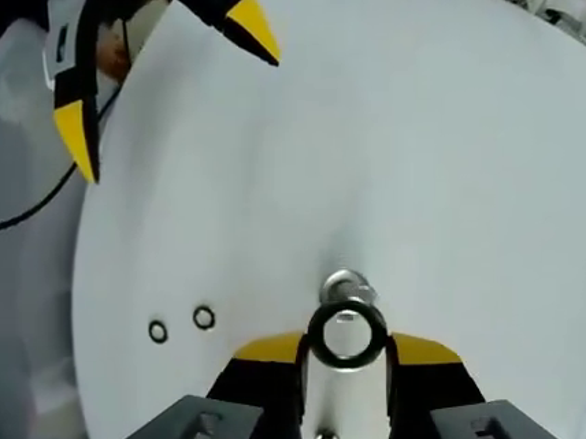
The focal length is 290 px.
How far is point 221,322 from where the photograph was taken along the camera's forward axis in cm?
20.4

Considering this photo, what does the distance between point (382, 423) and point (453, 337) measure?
9.1 cm

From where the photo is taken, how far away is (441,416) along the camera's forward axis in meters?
0.05

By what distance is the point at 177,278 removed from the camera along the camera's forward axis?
21.2 centimetres

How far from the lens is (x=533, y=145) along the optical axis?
225mm

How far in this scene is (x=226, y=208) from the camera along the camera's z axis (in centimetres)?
22.1

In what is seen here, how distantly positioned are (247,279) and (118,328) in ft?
0.42

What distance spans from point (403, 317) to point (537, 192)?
19.1 cm

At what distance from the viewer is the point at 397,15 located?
0.866ft

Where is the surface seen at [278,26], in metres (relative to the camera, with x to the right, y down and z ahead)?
(-0.023, -0.204, 0.261)

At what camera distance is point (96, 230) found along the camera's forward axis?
0.22m

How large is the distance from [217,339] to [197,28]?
31.6cm

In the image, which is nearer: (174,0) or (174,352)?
(174,352)

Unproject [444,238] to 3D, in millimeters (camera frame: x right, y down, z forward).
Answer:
(120, 16, 210)

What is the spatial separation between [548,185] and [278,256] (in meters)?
0.28

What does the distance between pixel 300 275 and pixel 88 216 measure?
20.5 centimetres

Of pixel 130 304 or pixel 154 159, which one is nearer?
pixel 130 304

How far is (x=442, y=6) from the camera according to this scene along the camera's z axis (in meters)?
0.27

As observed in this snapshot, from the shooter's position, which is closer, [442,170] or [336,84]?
[442,170]

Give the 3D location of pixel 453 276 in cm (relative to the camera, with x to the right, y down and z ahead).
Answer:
(12.7, 4.8, 20.3)

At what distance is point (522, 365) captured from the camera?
0.594ft
